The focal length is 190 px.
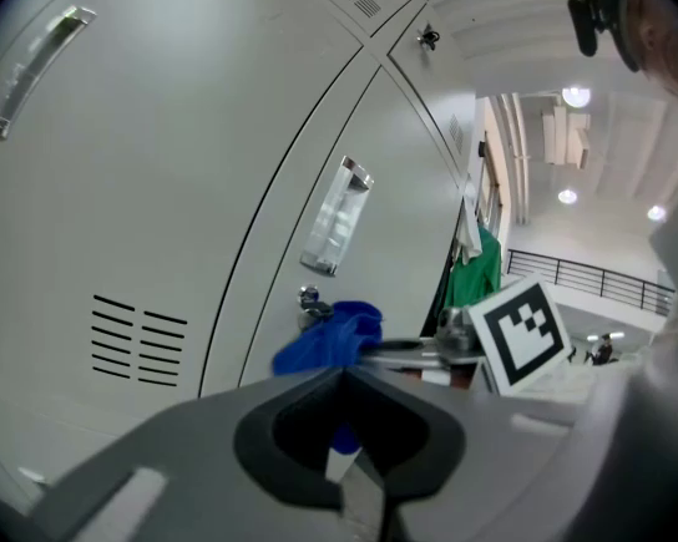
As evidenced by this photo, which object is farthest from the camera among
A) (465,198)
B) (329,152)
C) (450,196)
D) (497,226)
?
(497,226)

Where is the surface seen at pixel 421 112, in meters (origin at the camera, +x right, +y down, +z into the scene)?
(0.120, -0.229, 0.212)

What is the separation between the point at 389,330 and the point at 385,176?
201 mm

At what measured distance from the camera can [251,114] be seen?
0.334 ft

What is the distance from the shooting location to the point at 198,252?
0.104 metres

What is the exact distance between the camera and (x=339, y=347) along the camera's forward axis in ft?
0.450

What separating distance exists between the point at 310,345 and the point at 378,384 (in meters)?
0.081

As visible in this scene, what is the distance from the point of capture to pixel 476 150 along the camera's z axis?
1.636 meters

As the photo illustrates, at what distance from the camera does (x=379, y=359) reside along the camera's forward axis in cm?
13.0

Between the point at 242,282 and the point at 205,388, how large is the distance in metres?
0.096

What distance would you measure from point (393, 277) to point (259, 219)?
0.172 metres

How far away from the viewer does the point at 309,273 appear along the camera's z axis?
0.524ft

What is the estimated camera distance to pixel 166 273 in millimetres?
93

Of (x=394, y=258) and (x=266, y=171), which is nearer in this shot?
(x=266, y=171)

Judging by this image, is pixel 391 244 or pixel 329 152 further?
pixel 391 244

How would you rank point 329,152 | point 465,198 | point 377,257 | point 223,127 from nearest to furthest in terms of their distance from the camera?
point 223,127, point 329,152, point 377,257, point 465,198

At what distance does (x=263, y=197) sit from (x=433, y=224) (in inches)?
9.96

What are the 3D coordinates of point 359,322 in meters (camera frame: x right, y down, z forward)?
(0.019, 0.047, 0.167)

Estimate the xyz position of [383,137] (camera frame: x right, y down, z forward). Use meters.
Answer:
(0.049, -0.146, 0.178)

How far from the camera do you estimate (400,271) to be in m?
0.243

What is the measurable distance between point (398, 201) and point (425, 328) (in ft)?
2.361

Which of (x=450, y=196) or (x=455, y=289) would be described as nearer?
(x=450, y=196)

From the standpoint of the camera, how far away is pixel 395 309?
25.4 cm
